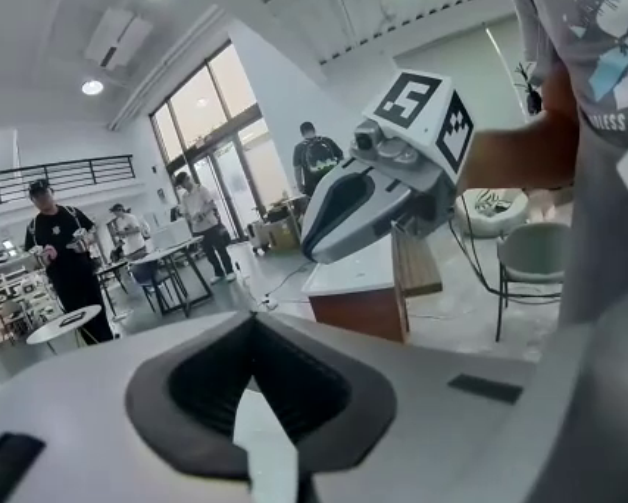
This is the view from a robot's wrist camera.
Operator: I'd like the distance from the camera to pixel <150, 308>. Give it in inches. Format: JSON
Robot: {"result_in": 98.8}
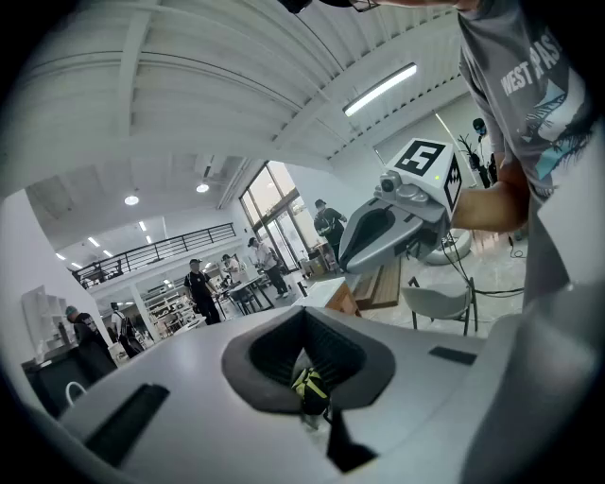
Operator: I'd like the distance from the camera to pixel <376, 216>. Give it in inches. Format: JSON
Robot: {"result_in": 7.6}
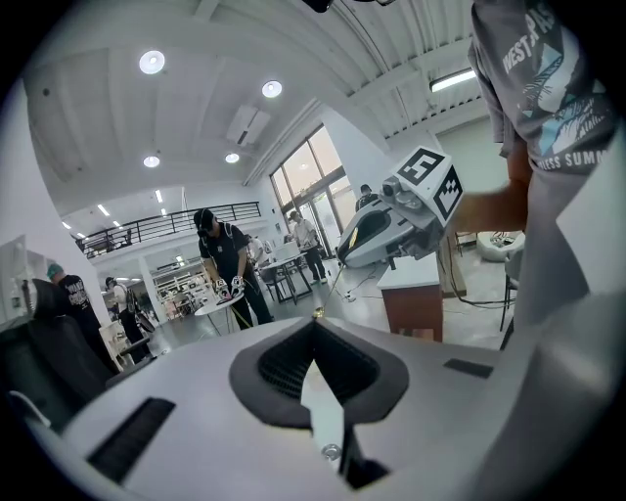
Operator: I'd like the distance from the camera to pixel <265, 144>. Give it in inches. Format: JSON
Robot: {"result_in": 187.6}
